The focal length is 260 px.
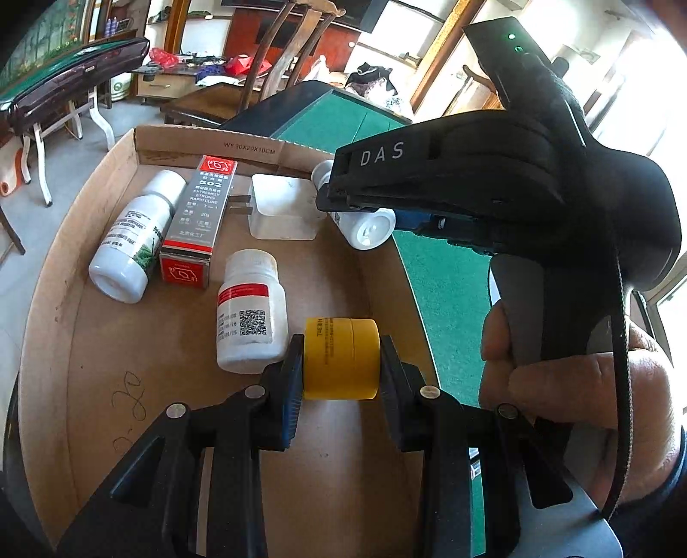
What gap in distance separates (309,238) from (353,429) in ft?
0.426

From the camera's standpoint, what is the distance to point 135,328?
0.350ft

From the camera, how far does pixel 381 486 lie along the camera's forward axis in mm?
116

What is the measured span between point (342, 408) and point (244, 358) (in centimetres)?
6.6

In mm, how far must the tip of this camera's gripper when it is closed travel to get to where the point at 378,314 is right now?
50

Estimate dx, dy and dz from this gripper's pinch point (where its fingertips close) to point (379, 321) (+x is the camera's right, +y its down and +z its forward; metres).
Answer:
(0.026, -0.009, 0.040)

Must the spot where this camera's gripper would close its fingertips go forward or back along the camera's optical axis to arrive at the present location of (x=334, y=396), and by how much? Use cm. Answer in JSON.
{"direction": "back", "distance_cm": 2.2}

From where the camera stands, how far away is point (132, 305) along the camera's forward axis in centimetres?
11.1

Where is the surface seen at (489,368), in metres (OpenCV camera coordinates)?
(0.058, 0.034, 0.087)

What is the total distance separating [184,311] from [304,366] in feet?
0.243

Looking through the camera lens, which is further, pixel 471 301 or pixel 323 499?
pixel 471 301

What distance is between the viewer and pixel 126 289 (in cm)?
10.0

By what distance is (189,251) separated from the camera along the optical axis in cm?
11.4

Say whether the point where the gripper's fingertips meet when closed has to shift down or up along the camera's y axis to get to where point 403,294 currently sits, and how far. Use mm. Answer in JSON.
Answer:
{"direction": "up", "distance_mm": 27}

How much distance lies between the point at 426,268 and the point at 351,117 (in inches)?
12.40

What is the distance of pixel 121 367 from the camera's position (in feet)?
0.309

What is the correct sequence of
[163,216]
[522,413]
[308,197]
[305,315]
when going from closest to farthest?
[522,413] < [163,216] < [305,315] < [308,197]

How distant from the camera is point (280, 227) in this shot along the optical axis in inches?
6.66

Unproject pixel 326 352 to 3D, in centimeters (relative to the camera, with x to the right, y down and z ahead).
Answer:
(-0.6, 2.9, 10.5)

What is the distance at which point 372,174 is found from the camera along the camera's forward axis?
8.5 cm

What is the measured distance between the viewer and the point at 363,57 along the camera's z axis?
1.487 metres

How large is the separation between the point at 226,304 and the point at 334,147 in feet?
0.871

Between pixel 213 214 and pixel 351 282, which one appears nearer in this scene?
pixel 213 214

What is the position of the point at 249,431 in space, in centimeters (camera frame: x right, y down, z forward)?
(-2.4, 4.0, 6.0)

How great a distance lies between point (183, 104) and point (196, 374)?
1.112 meters

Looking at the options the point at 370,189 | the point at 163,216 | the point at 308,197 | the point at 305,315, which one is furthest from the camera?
the point at 308,197

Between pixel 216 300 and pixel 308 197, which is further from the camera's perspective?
pixel 308 197
